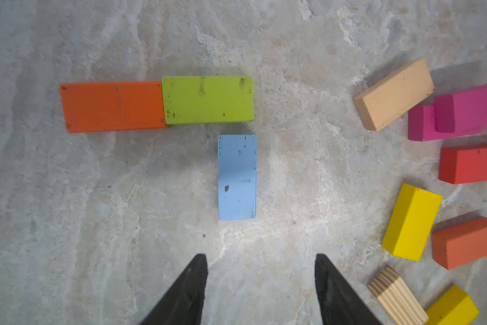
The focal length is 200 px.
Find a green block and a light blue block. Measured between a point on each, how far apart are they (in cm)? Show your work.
Green block: pixel (207, 100), depth ≈ 14.0 cm
Light blue block: pixel (237, 177), depth ≈ 15.0 cm
Difference in the image plane ≈ 5.5 cm
Depth difference = 15.0 - 14.0 = 1.0 cm
Distance = sqrt(difference in the image plane^2 + depth difference^2) = sqrt(5.5^2 + 1.0^2) = 5.6 cm
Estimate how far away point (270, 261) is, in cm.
17.8
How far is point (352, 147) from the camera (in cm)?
17.8
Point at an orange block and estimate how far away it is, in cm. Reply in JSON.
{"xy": [112, 106], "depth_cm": 13.3}
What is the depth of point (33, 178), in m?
0.144
